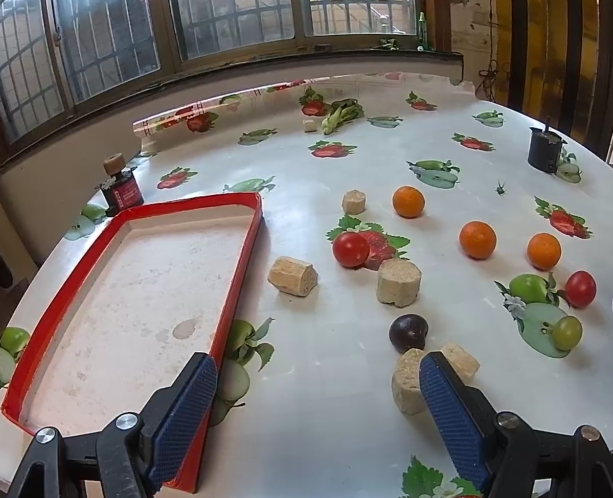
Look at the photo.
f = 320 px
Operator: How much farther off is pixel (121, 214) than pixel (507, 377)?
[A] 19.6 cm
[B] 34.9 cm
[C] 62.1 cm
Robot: [A]
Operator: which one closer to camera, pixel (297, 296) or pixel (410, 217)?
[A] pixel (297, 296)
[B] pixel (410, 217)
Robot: [A]
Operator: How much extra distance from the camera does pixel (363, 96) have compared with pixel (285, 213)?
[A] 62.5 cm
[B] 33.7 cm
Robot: [B]
